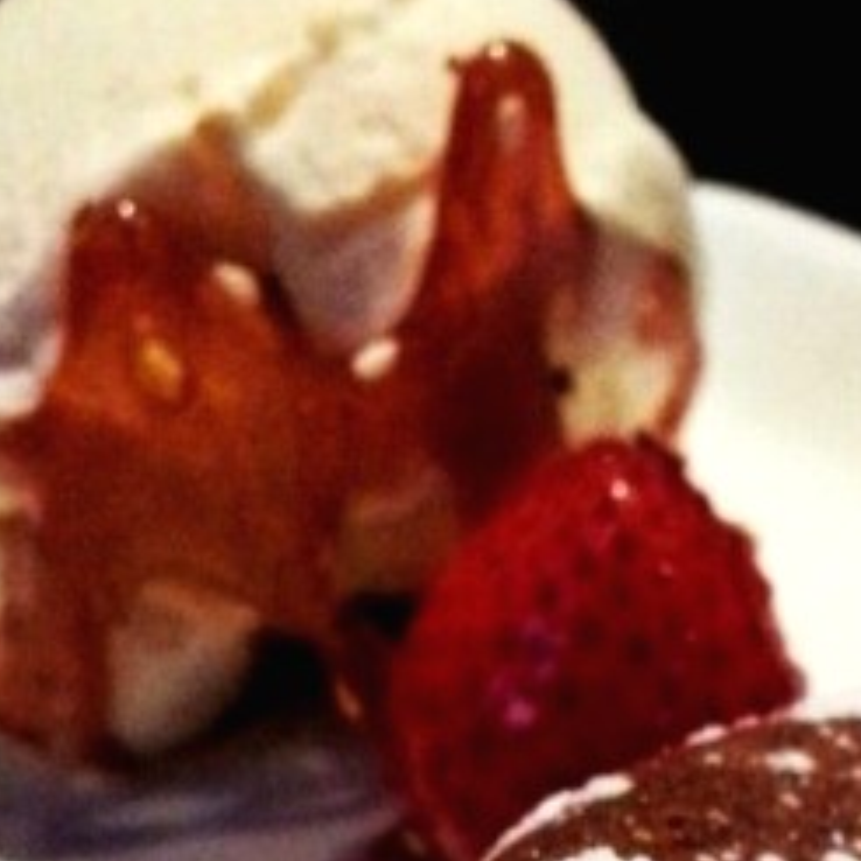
Query: Could you work out the distance between the strawberry slice at (575, 642) and the scoop of vanilla ice cream at (278, 99)? A rough figure will do.
Result: Looks like 2 inches.
